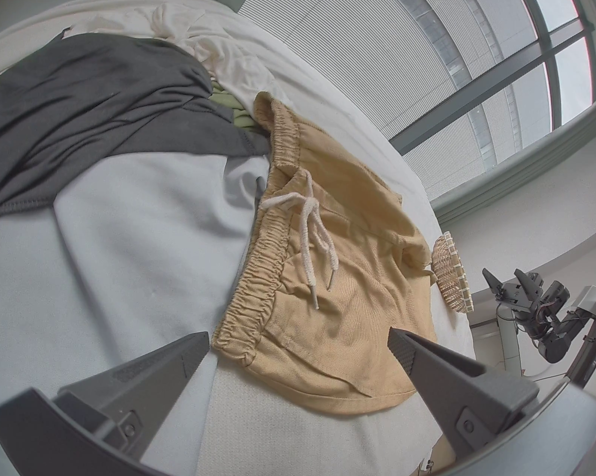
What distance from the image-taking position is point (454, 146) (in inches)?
44.29

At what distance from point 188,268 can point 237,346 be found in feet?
0.20

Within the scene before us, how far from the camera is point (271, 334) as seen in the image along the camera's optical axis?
0.423 ft

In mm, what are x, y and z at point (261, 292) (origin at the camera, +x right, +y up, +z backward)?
(-27, -41, -140)

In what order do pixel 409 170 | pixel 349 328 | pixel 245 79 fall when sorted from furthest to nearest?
pixel 409 170
pixel 245 79
pixel 349 328

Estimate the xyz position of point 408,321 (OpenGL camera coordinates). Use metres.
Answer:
(0.188, -0.141, -0.288)

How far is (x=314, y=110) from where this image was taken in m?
0.41

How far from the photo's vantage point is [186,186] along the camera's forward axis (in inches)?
4.65

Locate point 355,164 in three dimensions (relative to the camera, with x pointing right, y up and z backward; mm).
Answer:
(70, 89, -222)

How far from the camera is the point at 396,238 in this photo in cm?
29.2

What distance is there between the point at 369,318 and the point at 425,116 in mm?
1515

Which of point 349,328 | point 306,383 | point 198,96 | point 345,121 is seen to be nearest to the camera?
point 306,383

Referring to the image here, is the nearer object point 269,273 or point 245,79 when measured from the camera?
point 269,273

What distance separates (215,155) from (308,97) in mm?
413

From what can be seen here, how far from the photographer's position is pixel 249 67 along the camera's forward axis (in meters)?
0.23

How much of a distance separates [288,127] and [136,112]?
0.15 metres

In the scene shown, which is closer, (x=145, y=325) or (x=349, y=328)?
(x=145, y=325)

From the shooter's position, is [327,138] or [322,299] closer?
[322,299]

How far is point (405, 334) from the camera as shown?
0.08m

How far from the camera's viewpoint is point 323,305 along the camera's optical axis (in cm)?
17.5

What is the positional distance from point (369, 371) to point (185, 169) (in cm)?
26.9

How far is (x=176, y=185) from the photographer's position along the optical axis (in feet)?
0.37

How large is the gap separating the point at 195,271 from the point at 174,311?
28mm
